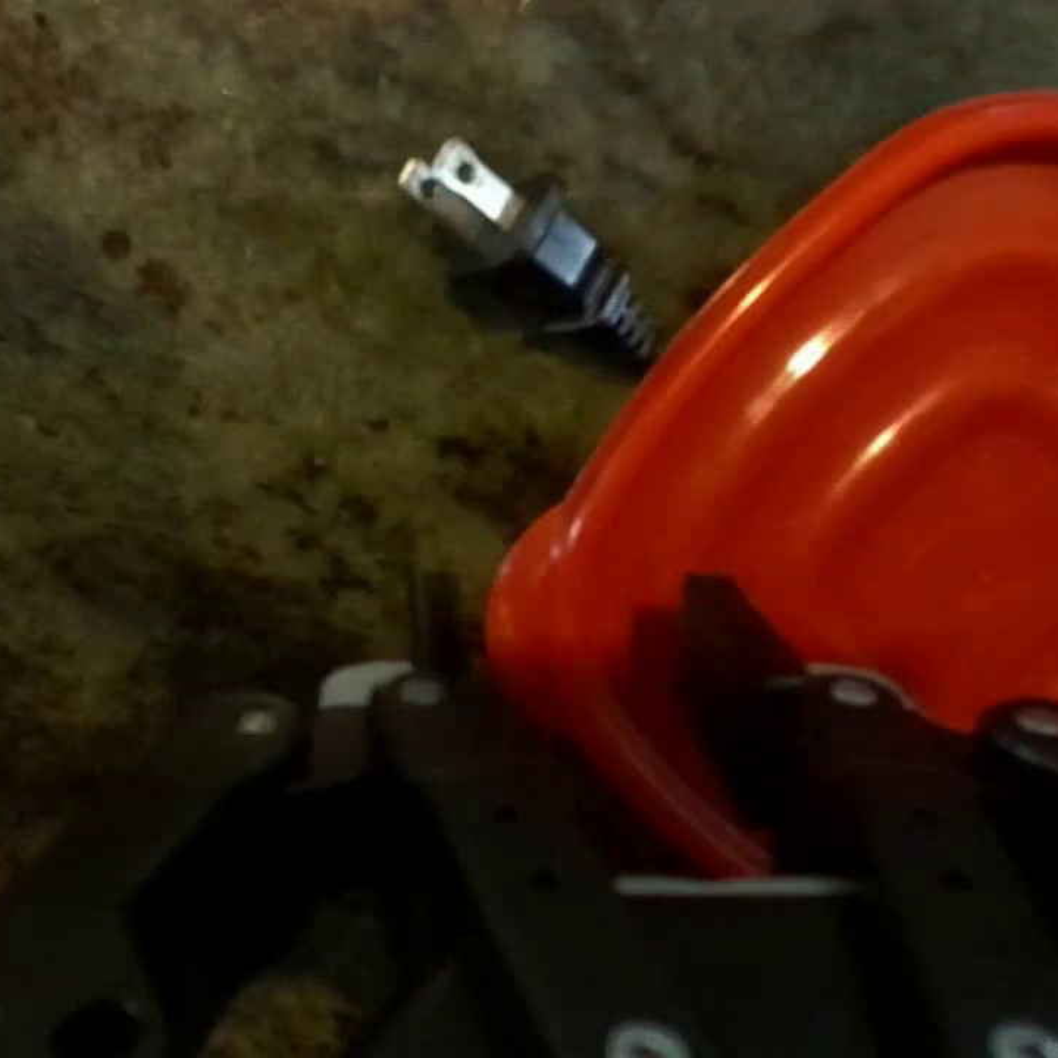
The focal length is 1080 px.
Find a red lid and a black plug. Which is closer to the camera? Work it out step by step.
Red lid: at (958, 428), depth ≈ 20.2 cm
Black plug: at (541, 259), depth ≈ 17.9 cm
Depths: 17.9 < 20.2
Answer: black plug
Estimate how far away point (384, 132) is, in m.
0.19
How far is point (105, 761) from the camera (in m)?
0.22
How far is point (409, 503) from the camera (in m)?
0.21
